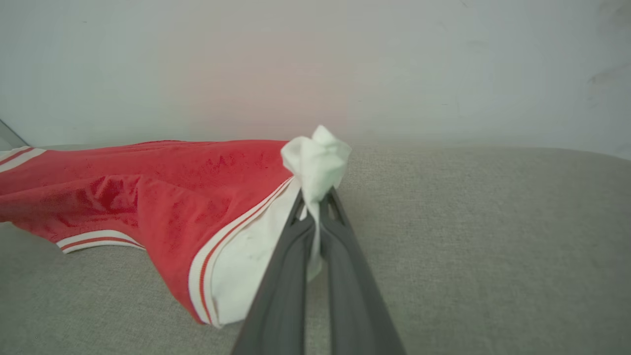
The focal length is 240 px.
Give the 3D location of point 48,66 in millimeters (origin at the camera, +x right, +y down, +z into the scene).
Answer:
(-542, -220, 456)

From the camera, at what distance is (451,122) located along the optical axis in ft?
1.512

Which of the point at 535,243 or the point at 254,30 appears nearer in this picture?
the point at 535,243

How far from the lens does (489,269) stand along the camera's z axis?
7.29 inches

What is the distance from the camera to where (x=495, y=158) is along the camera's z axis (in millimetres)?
290

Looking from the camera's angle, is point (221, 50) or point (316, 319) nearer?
point (316, 319)

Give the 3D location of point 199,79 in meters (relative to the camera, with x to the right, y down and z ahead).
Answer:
(-0.216, -0.179, 0.449)

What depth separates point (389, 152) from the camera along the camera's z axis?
12.13 inches

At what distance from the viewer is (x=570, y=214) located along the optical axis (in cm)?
22.1

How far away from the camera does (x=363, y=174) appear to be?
10.90 inches

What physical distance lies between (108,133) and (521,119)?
89.8 cm

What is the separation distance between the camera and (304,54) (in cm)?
40.1

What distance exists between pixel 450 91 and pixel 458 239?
12.48 inches

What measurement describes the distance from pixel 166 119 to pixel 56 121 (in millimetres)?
313

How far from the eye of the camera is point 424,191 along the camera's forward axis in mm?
251

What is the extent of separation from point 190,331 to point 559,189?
14.71 inches

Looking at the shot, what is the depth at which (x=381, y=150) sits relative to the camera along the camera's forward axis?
0.313 meters

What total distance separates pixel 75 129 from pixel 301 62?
1.957 feet

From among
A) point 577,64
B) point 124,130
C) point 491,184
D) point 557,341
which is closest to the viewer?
point 557,341

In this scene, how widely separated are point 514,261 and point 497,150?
17.2cm

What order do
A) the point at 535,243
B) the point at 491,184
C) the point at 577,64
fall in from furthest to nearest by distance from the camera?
the point at 577,64 > the point at 491,184 > the point at 535,243

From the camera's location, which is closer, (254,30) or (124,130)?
(254,30)

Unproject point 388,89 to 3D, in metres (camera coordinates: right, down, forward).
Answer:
(0.133, -0.152, 0.428)
